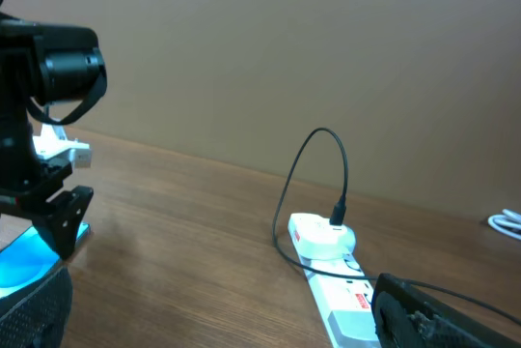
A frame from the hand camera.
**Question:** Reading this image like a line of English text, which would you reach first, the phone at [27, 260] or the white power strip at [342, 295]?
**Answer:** the phone

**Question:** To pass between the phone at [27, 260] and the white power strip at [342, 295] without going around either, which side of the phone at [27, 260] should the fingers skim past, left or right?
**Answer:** right

